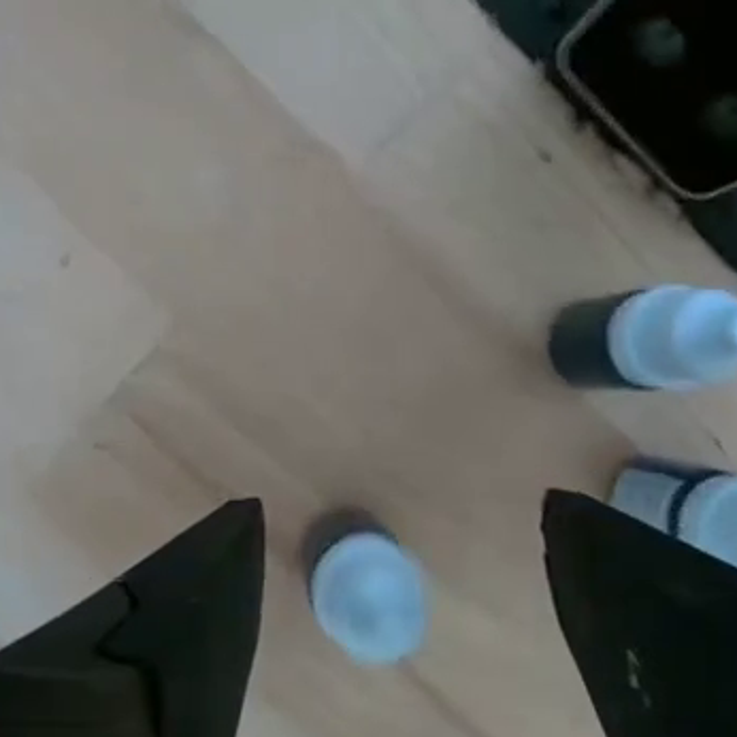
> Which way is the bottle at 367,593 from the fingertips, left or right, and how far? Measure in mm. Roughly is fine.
5 millimetres to the left
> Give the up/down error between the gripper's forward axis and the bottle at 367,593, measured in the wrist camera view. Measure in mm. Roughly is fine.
10 millimetres down
